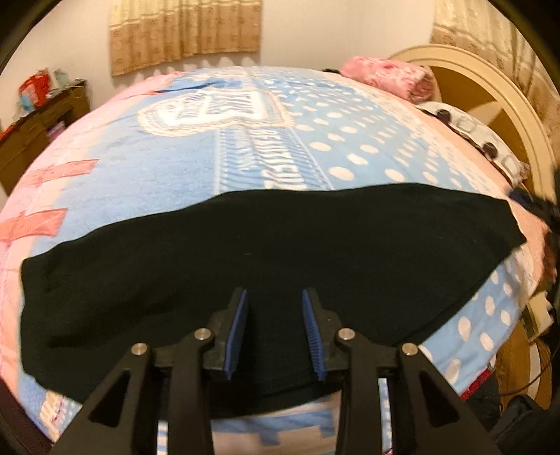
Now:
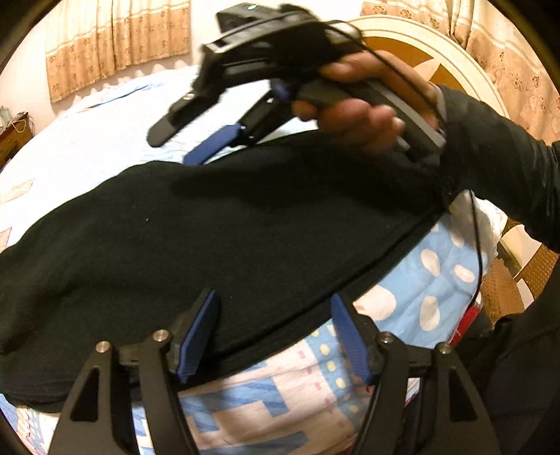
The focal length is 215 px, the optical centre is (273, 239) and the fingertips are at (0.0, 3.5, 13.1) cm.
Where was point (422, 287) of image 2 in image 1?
[453, 350]
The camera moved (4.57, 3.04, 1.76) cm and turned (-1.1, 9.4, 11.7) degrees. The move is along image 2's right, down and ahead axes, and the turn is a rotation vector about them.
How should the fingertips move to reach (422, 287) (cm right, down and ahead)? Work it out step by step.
Same point in image 1: (453, 350)
Lens distortion: too large to triangulate
Depth ≈ 14.4 cm
Right of the camera ≈ 12.4 cm
Down from the camera ≈ 4.0 cm
Offset = (right, down, depth) - fingertips = (12.4, 4.0, 14.4) - (0.0, 3.5, 13.1) = (12.4, 0.5, 1.3) cm
Between the fingers? no
